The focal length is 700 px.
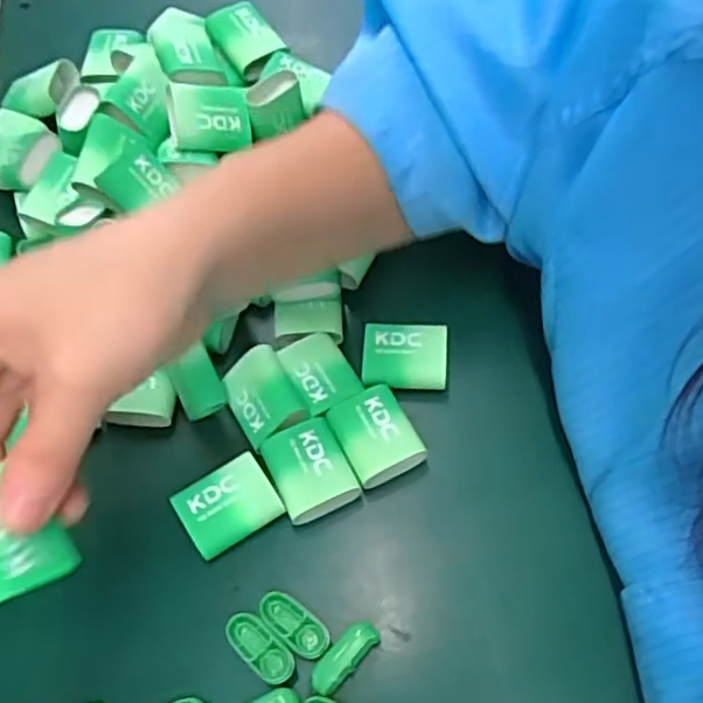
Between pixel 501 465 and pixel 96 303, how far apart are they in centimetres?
20.4

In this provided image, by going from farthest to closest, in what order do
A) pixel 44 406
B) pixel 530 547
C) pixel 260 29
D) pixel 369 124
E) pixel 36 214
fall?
pixel 260 29 > pixel 36 214 > pixel 530 547 > pixel 369 124 > pixel 44 406

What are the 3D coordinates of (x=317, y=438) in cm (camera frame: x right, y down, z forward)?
(-1.5, 4.2, 33.1)

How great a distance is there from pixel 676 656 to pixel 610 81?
0.21m

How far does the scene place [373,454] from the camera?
1.068 feet

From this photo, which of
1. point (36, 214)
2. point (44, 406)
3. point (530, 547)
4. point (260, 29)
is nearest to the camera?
point (44, 406)

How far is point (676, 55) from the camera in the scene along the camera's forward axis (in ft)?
0.74

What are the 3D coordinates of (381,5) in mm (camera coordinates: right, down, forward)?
(15, -156, 339)

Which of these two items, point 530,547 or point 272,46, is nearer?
point 530,547

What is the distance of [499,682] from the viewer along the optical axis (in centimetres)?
31.2

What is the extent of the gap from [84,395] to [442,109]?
18.8 centimetres

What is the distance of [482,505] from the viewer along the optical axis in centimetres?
34.2

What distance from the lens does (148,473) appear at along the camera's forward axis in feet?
1.12

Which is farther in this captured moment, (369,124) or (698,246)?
(369,124)

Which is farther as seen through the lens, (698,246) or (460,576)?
(460,576)

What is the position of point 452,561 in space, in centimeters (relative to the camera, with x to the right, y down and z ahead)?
(5.0, 10.4, 33.6)

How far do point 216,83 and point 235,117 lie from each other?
4.5cm

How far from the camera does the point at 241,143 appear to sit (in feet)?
1.39

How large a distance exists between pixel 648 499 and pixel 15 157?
0.38 meters

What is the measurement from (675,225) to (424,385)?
141mm

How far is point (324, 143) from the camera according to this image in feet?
0.98

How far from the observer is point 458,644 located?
0.32 metres

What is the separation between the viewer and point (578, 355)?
295mm
